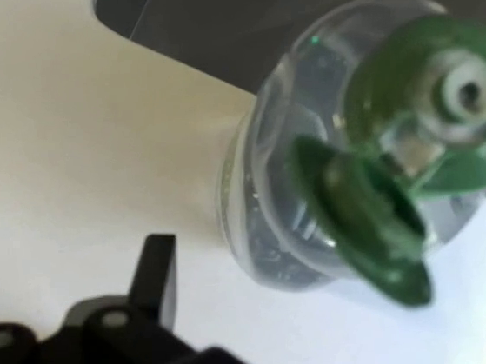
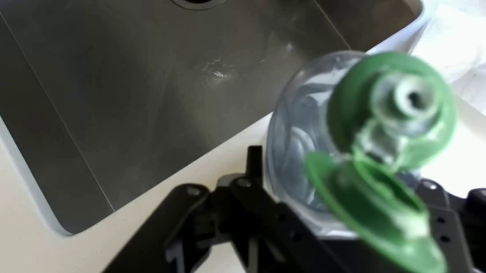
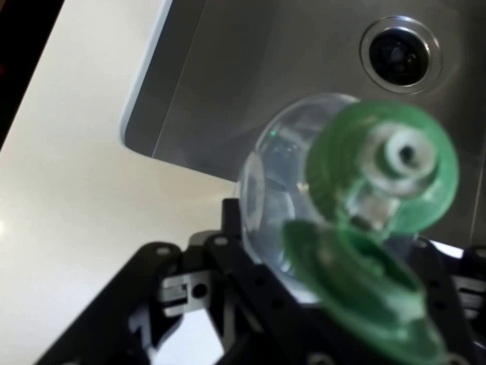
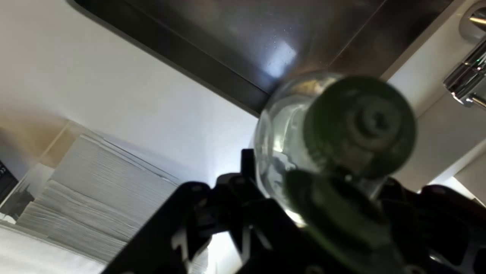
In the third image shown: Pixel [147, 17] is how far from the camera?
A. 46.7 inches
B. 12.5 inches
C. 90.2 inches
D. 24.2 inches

B

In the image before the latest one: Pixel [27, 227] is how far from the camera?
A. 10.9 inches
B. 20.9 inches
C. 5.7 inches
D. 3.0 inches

A

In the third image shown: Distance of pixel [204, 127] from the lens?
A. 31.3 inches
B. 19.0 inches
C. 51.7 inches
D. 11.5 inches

B

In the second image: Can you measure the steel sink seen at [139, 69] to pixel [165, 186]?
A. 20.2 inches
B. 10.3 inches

B

